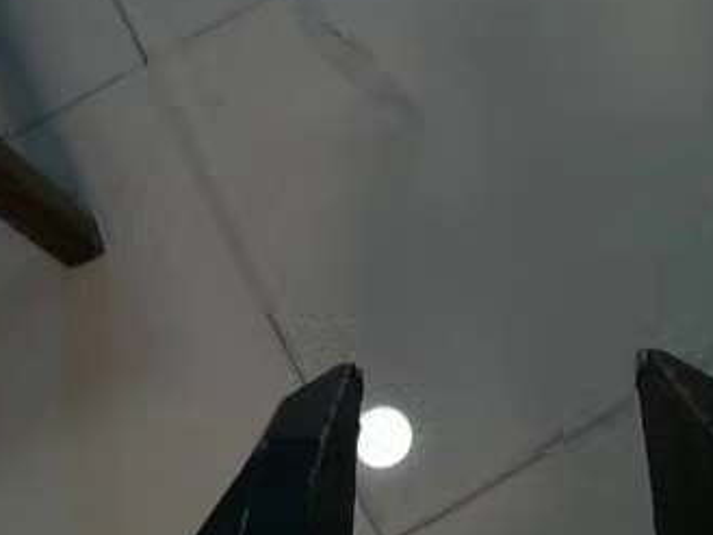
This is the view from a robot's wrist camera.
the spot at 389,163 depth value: 84.3 centimeters
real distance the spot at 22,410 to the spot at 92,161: 25.2 centimeters
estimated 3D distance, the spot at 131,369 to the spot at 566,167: 43.7 centimeters
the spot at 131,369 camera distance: 82.6 centimeters
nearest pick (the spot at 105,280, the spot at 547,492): The spot at 547,492
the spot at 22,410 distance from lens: 84.0 centimeters
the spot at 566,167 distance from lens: 80.6 centimeters
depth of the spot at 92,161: 91.5 centimeters
